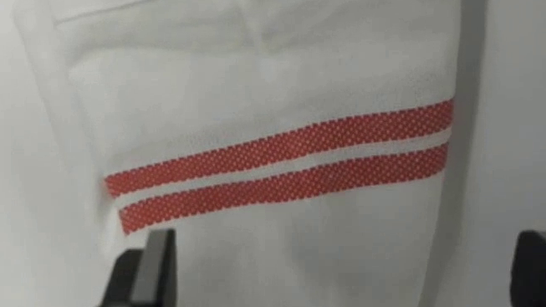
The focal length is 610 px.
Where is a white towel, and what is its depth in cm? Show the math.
Position in the image: (242, 36)
Endpoints: (56, 135), (448, 135)
Size in the image = 448 - 56 = 392 px
Physical size: about 14.0 cm
Distance = focal length * physical size / size in the image = 610 * 14.0 / 392 = 21.8 cm
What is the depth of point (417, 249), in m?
0.211
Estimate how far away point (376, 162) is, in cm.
20.2
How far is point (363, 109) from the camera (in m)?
0.197
